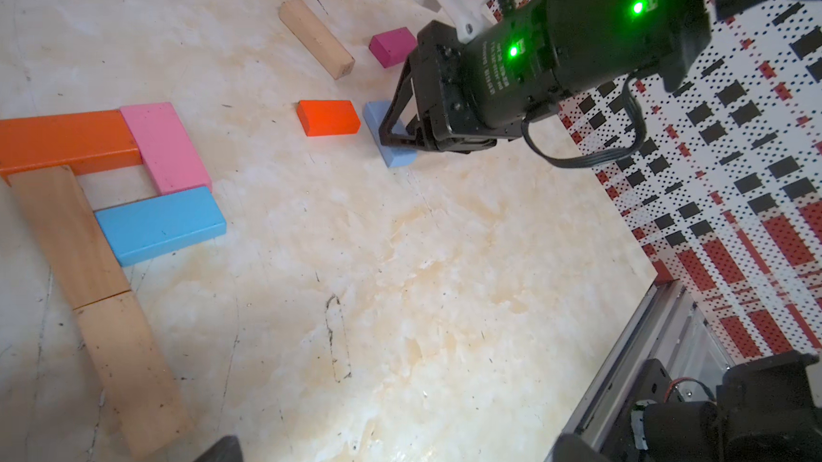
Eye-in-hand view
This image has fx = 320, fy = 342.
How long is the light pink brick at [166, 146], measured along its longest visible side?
My estimate is 0.060m.
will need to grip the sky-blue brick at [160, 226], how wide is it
Probably around 0.031m.
